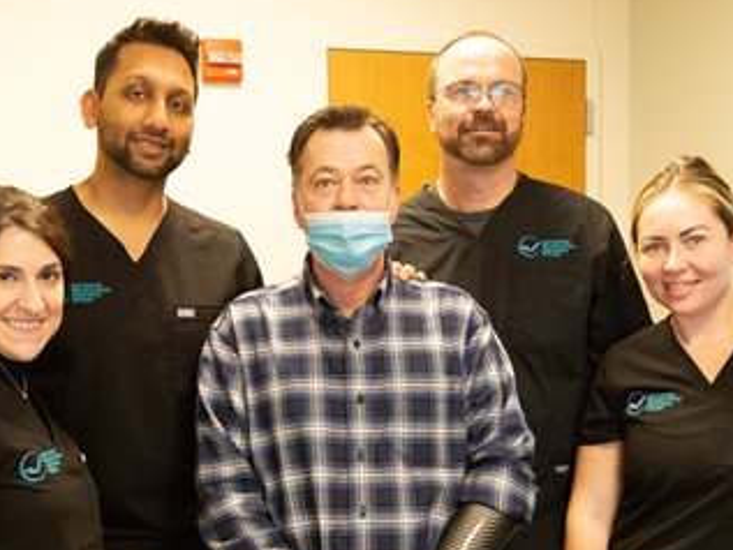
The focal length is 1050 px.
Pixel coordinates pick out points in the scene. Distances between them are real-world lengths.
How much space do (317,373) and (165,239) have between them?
1.77 ft

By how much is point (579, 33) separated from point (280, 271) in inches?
58.0

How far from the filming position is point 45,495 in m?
1.43

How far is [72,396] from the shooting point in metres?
1.84

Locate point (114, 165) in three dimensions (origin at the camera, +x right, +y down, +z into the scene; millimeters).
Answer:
(-464, -199, 1954)

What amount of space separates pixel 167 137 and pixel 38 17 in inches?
64.5

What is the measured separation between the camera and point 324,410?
1566 mm

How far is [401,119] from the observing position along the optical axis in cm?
379

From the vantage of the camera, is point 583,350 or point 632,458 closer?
point 632,458

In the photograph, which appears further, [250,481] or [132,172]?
[132,172]

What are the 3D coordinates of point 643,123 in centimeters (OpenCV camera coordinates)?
(105, -56, 407)

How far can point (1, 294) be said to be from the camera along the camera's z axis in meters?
1.51

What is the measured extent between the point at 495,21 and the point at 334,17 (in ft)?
2.05

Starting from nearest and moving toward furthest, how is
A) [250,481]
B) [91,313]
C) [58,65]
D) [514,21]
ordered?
[250,481] < [91,313] < [58,65] < [514,21]

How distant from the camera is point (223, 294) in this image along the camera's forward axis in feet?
6.50

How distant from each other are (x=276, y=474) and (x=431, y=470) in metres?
0.24

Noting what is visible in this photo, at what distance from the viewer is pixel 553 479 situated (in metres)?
2.01

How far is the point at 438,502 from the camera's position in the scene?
5.12ft

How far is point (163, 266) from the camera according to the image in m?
1.94

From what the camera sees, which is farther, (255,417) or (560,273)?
(560,273)

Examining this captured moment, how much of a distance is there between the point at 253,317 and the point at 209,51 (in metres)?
2.06

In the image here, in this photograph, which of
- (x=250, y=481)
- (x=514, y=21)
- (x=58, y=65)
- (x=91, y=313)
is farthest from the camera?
(x=514, y=21)

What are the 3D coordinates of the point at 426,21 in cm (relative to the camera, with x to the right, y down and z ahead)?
(21, -89, 383)
